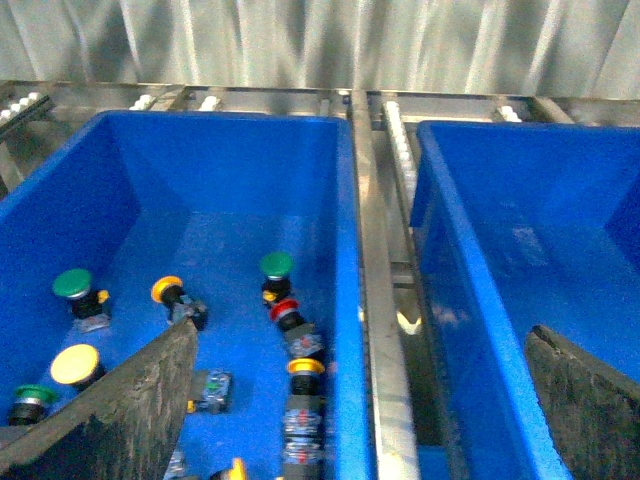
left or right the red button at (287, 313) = Left.
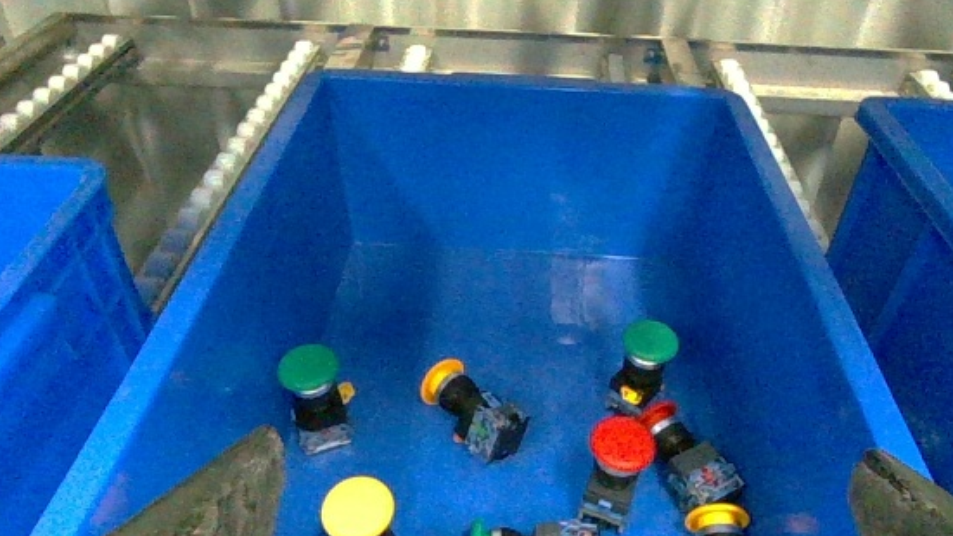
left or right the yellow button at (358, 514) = Left.
